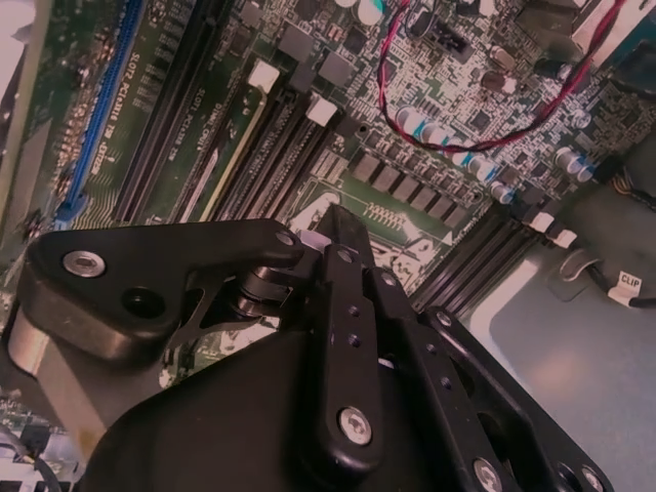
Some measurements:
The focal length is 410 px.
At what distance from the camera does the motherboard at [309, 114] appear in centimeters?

The camera depth at the motherboard at [309, 114] is 12.4 cm.

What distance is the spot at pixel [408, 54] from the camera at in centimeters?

The distance between the camera and the spot at pixel [408, 54] comes out to 13.9 cm.

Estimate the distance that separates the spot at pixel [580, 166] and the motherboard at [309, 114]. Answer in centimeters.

The estimated distance from the motherboard at [309, 114] to the spot at pixel [580, 166] is 12.7 cm.

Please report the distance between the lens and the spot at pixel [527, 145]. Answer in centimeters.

From the viewpoint of this photo, the spot at pixel [527, 145] is 17.2 cm away.

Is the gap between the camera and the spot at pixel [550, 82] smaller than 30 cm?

yes

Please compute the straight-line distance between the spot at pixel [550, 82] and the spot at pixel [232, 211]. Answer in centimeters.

From the spot at pixel [550, 82] to the spot at pixel [232, 211] it is 13.4 cm.

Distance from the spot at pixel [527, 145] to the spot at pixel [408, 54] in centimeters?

Measured in 3D, the distance from the spot at pixel [408, 54] to the spot at pixel [527, 145] is 7.0 cm.

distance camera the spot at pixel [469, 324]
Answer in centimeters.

The spot at pixel [469, 324] lies at roughly 23.4 cm from the camera.

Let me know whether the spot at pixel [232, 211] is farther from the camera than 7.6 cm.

yes

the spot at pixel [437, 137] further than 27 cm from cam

no

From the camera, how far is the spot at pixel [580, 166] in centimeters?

From the viewpoint of this photo, the spot at pixel [580, 166] is 17.5 cm away.

